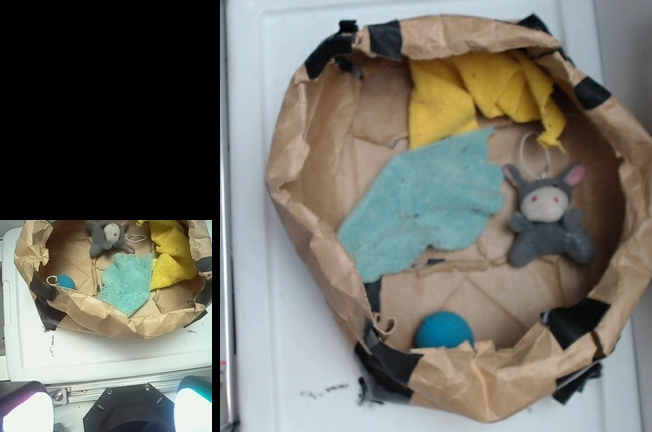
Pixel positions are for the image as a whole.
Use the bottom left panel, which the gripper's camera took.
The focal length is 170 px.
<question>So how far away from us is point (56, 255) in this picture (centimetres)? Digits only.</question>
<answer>31.9</answer>
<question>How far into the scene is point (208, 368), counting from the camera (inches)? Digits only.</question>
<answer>11.9</answer>
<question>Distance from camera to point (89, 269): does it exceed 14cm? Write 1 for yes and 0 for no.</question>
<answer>1</answer>
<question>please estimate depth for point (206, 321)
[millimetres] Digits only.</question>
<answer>308</answer>
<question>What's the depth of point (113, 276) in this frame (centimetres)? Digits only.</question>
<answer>31.0</answer>
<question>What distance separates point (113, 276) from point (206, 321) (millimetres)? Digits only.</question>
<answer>192</answer>
